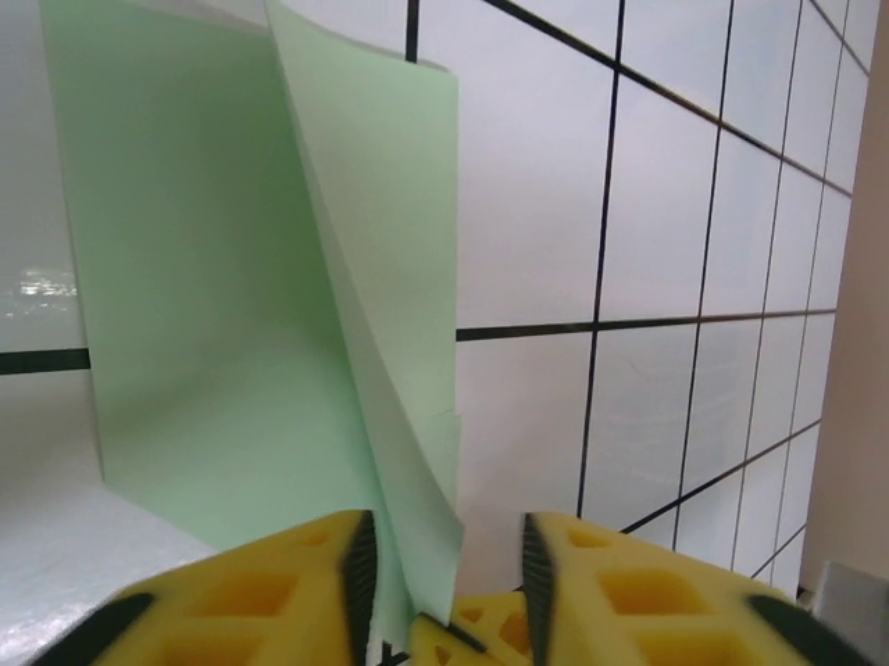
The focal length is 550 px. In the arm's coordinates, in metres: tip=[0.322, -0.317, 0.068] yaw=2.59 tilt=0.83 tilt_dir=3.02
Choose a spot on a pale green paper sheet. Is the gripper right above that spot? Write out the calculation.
Pale green paper sheet: at (232, 430)
Where the gripper would land: (285, 451)
Offset right in the image ≈ -0.013 m
Offset up in the image ≈ 0.008 m
Image right, in the arm's axes = (cos(yaw), sin(yaw)) = (cos(2.59), sin(2.59)) = (-0.852, 0.524)
Image up, in the arm's axes = (-sin(yaw), cos(yaw)) = (-0.524, -0.852)
Move = offset right × image right + offset up × image up = -0.013 × (-0.852, 0.524) + 0.008 × (-0.524, -0.852) = (0.007, -0.014) m
Goal = tip + move = (0.322, -0.317) + (0.007, -0.014) = (0.329, -0.331) m
Length of the move = √(0.007² + (-0.014)²) = 0.016 m
Lined up (within 0.02 m)? 0.016 < 0.02, so yes
